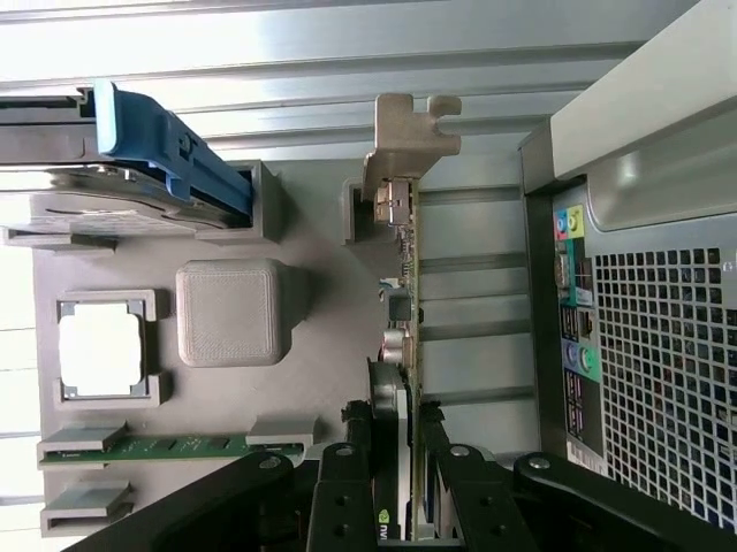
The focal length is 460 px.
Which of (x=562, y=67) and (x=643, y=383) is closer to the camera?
(x=643, y=383)

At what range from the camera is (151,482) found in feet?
0.856

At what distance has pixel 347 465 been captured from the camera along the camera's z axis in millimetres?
101

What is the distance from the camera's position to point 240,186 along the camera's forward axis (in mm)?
205

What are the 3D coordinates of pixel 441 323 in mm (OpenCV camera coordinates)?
(44, 25, 267)

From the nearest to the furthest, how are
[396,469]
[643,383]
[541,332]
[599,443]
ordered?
[396,469] < [643,383] < [599,443] < [541,332]

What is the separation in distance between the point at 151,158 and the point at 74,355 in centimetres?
18.2

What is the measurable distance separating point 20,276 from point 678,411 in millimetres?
336

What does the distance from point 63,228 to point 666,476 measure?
0.267 meters

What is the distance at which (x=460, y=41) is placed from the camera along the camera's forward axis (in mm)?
264

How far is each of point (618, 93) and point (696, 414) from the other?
11.5cm

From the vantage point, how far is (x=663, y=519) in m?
0.080

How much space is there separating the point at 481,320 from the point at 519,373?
0.039m

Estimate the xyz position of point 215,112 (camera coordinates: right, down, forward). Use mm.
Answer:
(-89, -99, 264)

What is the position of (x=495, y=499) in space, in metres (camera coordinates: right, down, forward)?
(0.024, 0.041, 0.084)

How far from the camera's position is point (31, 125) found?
0.356ft

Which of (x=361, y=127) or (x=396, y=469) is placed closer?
(x=396, y=469)

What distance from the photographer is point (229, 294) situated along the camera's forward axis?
0.120 metres

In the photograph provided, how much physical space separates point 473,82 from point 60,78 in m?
0.243

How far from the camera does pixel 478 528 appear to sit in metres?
0.075

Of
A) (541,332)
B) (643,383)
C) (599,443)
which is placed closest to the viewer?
(643,383)

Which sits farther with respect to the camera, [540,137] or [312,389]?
[312,389]

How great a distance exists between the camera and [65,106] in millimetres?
109
